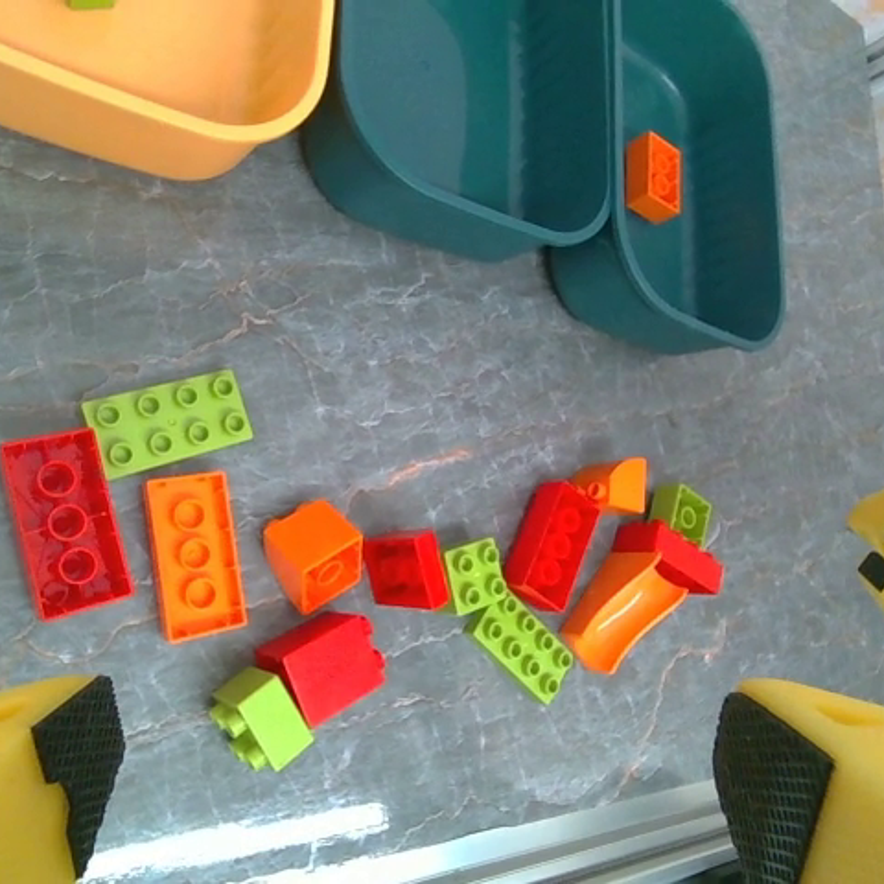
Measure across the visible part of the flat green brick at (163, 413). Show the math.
Physical size: about 3.2 cm
Opposite edges: (155, 385), (177, 461)
Apparent size = sqrt((177 - 155)^2 + (461 - 385)^2) = 79 px
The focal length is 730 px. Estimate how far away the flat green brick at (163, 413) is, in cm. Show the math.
Depth = focal length * physical size / apparent size = 730 * 3.2 / 79 = 29.6 cm
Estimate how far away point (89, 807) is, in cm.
8.6
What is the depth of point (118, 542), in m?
0.263
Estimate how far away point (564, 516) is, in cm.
39.2
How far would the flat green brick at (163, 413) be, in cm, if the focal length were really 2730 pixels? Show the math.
Depth = focal length * physical size / apparent size = 2730 * 3.2 / 79 = 110.6 cm
